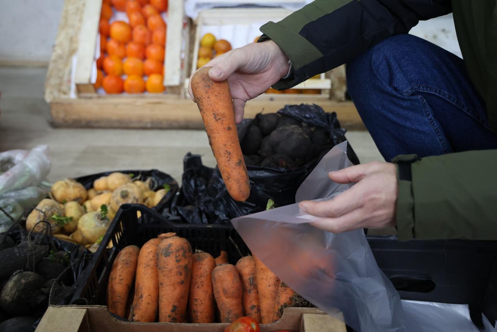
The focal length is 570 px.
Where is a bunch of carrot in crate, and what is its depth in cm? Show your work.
Pixel: (192, 285)
Opposite edges: (110, 277), (295, 296)
Size in the image = sqrt((295 - 110)**2 + (296 - 277)**2) = 186 px
Real size ~ 32.1 cm
Depth = focal length * real size / size in the image = 570 * 32.1 / 186 = 98.4 cm
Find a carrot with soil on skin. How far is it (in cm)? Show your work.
Pixel: (222, 132)
Opposite edges: (202, 68), (243, 201)
Size in the image = sqrt((243 - 202)**2 + (201 - 68)**2) = 139 px
Real size ~ 22.1 cm
Depth = focal length * real size / size in the image = 570 * 22.1 / 139 = 90.6 cm
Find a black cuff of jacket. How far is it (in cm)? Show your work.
Pixel: (404, 197)
Opposite edges: (404, 155), (405, 240)
Size in the image = sqrt((405 - 404)**2 + (240 - 155)**2) = 85 px
Real size ~ 10.9 cm
Depth = focal length * real size / size in the image = 570 * 10.9 / 85 = 73.1 cm
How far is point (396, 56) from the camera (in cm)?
107.9
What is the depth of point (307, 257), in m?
0.883
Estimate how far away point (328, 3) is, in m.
1.025
